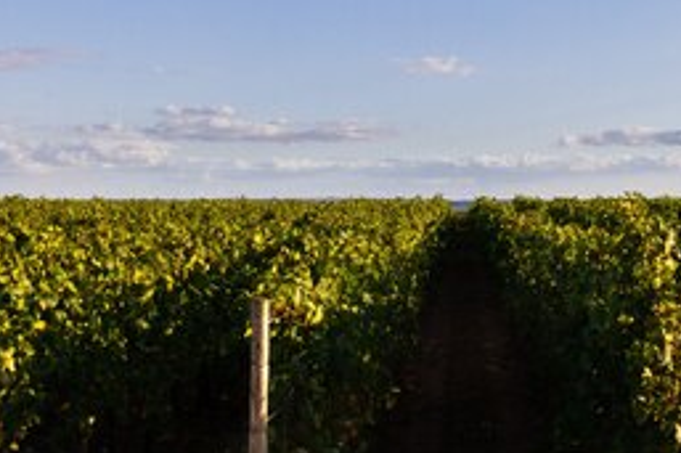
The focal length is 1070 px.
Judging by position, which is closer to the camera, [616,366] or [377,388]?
[616,366]

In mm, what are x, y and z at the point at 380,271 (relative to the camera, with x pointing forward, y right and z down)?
(14752, 562, 612)

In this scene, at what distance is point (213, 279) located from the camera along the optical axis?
1370 cm

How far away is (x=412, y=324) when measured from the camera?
64.2 feet

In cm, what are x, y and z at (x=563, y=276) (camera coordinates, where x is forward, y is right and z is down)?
(1400, 294, 66)

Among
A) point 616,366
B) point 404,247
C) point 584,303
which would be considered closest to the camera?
point 616,366

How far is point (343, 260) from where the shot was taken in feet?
43.2

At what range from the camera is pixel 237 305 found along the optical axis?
42.7 ft

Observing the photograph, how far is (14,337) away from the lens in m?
10.0

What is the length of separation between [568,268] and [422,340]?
914cm

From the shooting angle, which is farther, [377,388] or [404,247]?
[404,247]

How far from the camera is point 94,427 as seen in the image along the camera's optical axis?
1255 centimetres

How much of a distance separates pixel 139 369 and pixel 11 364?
128 inches

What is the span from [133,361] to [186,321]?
3.26 feet

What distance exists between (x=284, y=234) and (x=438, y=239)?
22112 millimetres

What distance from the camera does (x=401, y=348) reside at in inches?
677

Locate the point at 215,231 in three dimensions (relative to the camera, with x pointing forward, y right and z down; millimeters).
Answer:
(19612, -2212, 84)

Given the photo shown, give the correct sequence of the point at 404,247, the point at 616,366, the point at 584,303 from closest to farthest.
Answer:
the point at 616,366
the point at 584,303
the point at 404,247

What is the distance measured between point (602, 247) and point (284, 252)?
444 cm

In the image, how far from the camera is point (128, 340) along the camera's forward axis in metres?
12.2

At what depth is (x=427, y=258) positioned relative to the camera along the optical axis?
29.2m

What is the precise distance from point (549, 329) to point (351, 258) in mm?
2889
